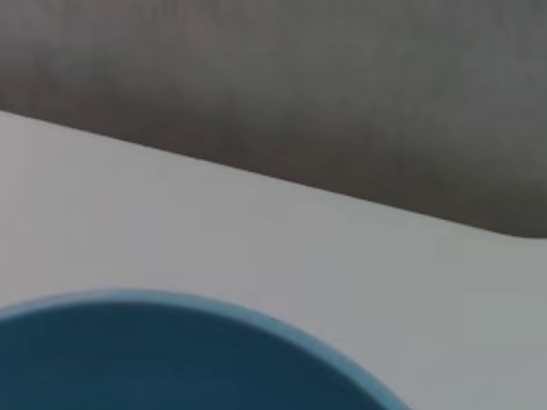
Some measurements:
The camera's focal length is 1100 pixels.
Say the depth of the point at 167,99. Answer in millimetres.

approximately 601 mm

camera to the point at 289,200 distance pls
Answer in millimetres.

approximately 549 mm

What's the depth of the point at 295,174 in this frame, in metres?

approximately 0.605 m

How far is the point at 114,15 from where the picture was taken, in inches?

approximately 22.8 in

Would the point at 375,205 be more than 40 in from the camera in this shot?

no

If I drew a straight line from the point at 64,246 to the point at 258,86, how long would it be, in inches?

approximately 5.5 in

